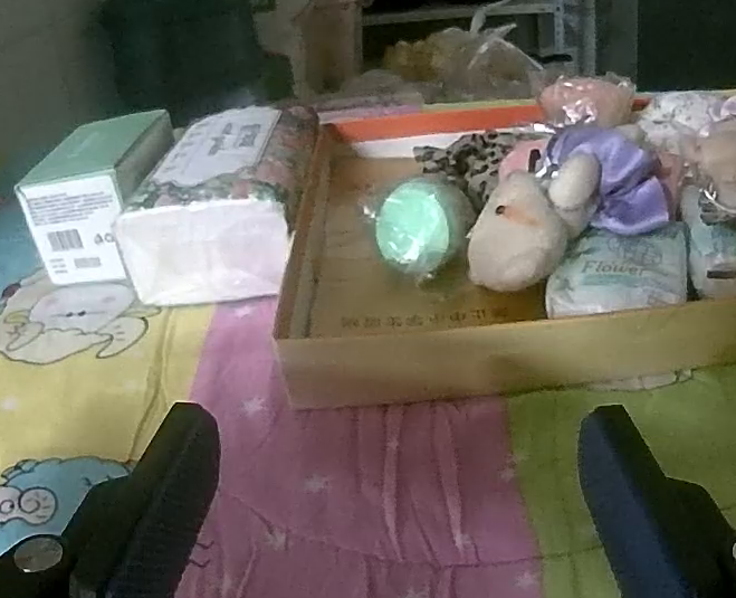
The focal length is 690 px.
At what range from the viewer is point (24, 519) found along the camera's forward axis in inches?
8.85

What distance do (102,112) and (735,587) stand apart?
112.1cm

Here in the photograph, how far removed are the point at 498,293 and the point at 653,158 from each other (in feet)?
0.299

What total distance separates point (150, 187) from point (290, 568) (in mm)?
194

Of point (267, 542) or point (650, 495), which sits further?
point (267, 542)

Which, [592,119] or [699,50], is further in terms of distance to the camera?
[699,50]

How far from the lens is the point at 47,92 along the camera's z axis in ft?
2.799

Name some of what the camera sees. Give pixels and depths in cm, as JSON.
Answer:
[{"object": "purple cloth", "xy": [615, 170], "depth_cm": 27.1}, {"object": "cardboard tray", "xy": [599, 343], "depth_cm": 23.8}, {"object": "cream plush toy", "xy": [523, 228], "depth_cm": 26.6}, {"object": "green ball", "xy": [422, 228], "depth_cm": 30.4}]

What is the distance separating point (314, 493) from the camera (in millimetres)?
226

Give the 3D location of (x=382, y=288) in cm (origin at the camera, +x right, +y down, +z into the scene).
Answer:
(0.7, -0.5, 31.9)

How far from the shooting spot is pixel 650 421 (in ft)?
0.750

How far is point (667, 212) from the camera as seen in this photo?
0.913 ft

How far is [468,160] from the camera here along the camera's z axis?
373mm

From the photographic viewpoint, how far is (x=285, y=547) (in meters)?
0.208

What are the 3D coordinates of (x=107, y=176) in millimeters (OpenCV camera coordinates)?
(-130, -59, 322)

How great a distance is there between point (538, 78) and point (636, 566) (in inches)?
43.86

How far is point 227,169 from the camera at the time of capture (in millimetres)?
317

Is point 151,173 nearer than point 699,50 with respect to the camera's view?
Yes
